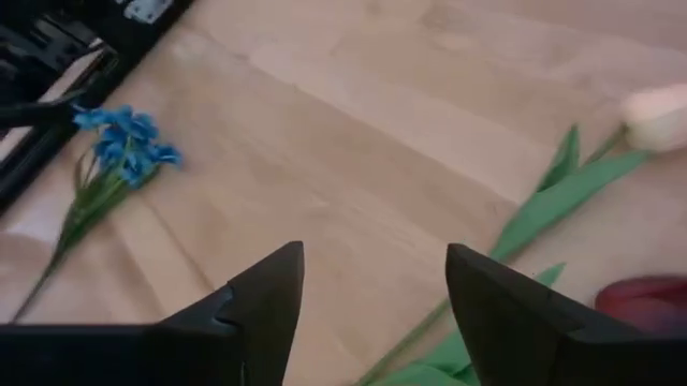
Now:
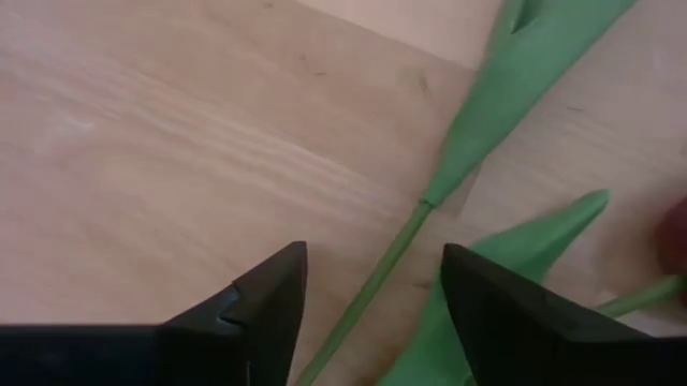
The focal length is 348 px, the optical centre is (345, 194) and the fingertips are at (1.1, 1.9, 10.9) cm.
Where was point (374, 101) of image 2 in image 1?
[466, 213]
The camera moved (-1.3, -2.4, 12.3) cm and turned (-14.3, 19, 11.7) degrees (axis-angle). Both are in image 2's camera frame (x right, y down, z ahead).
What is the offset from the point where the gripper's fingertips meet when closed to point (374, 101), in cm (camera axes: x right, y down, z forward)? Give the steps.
Same point in image 1: (466, 213)
Lens distortion: small
Corrected for the turn = (466, 213) rotated by (14.3, -19, -11.7) degrees = (340, 114)
Parallax in x = 340 - 374 = -34 px
Pixels from centre = 340 - 345 = -5 px
Depth = (focal length * move right - pixels from centre * move ahead) / parallax = (348 * (-1.3) - (-5) * 12.3) / (-34) = (-452.4 - (-61.5)) / (-34) = -390.9 / (-34) = 11.5 cm
Right of the camera = (x - centre x) * depth / focal length = (374 - 345) * 11.5 / 348 = 1.0 cm
Down from the camera = (y - centre y) * depth / focal length = (101 - 194) * 11.5 / 348 = -3.1 cm
From the fingertips = (right, down, depth) - fingertips = (1.0, -3.1, 11.5) - (1.1, 1.9, 10.9) = (-0.1, -5.0, 0.6) cm
Between the fingers? no
